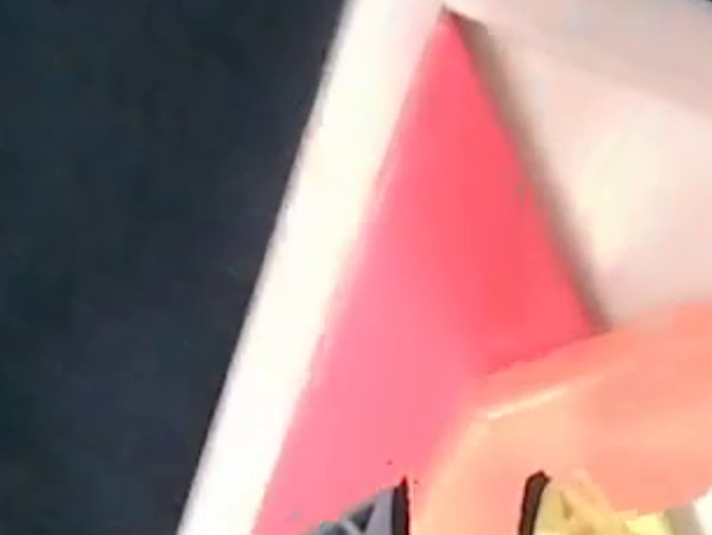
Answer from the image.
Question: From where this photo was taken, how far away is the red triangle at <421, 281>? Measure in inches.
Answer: 5.7

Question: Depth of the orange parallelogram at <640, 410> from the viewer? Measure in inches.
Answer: 5.7

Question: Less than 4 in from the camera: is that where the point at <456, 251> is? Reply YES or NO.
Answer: NO

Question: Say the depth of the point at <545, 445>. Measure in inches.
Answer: 5.9

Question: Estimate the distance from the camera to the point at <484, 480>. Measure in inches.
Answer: 6.1

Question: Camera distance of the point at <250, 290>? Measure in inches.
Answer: 6.0

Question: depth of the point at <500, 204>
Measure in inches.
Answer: 5.4

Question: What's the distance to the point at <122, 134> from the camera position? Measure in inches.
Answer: 5.6

